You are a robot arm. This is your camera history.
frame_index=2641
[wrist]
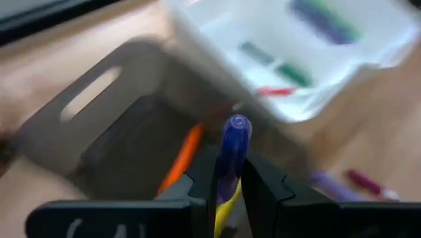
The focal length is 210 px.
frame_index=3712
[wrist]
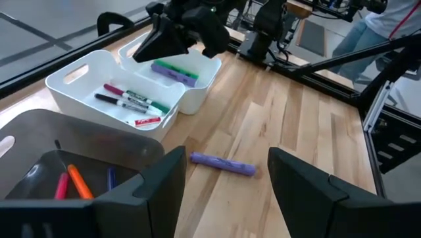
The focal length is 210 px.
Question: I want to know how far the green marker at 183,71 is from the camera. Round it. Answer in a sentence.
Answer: Seen from the camera, the green marker at 183,71 lies at a depth of 54 centimeters.

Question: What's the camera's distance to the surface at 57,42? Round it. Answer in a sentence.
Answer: Along the camera's viewing axis, the surface at 57,42 is 198 centimeters out.

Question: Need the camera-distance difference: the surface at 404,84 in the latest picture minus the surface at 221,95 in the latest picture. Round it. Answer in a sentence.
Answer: Along the optical axis, the surface at 404,84 in the latest picture lies beyond the surface at 221,95 in the latest picture by 215 centimeters.

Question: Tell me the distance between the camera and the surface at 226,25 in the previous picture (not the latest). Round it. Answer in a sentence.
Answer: The surface at 226,25 in the previous picture (not the latest) appears at a camera distance of 32 centimeters.

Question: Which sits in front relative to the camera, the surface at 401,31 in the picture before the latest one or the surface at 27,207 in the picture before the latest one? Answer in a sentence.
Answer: From the camera's viewpoint, the closer of the surface at 401,31 in the picture before the latest one and the surface at 27,207 in the picture before the latest one is the surface at 27,207 in the picture before the latest one.

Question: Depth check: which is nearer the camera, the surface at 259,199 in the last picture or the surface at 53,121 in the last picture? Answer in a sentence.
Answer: For the surface at 259,199 in the last picture versus the surface at 53,121 in the last picture, closer to the camera is the surface at 53,121 in the last picture.

